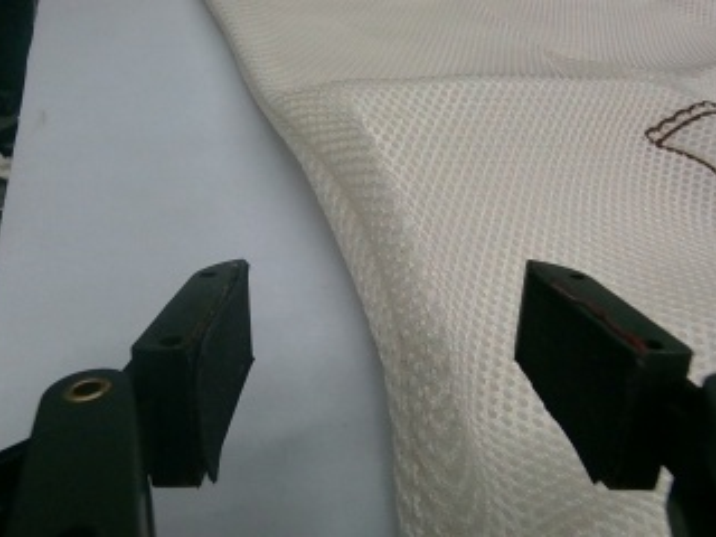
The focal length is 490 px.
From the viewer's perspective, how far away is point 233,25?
0.855ft

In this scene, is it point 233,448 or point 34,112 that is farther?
point 34,112

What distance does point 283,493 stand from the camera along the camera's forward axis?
114 millimetres

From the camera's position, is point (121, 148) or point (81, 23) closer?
point (121, 148)

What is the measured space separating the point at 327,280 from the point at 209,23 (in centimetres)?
19.1

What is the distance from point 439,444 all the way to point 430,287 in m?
0.040

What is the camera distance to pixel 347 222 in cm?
15.5

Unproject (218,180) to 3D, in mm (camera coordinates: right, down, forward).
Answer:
(-53, -33, 181)

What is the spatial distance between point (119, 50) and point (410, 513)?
0.798 ft

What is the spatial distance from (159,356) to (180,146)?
146 mm

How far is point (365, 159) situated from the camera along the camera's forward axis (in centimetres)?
15.5

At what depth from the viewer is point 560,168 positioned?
0.208 meters

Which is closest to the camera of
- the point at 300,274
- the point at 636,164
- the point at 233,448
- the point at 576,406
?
the point at 576,406

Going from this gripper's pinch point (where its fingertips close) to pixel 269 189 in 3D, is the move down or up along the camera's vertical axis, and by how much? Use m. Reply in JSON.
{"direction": "up", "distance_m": 0.037}

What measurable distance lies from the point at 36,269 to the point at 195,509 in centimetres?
8.9

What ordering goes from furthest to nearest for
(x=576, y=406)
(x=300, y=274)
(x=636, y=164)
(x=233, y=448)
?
(x=636, y=164) > (x=300, y=274) > (x=233, y=448) > (x=576, y=406)

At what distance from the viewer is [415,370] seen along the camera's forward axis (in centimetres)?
12.2

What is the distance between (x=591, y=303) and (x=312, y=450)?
75mm

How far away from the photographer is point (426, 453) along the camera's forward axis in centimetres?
11.1

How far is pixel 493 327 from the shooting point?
153mm

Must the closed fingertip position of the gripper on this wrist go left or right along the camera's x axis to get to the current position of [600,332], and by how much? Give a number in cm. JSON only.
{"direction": "right", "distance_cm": 3.3}

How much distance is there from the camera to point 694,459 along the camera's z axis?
6.5 cm

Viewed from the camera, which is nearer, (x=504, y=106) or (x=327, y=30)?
(x=504, y=106)

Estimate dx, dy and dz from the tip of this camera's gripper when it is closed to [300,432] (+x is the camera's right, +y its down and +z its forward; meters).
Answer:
(-0.020, 0.035, 0.010)

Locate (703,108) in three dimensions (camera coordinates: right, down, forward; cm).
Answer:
(15.9, -7.4, 22.8)

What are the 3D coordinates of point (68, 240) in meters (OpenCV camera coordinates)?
(-0.094, -0.009, 0.153)

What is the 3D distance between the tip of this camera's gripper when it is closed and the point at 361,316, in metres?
0.036
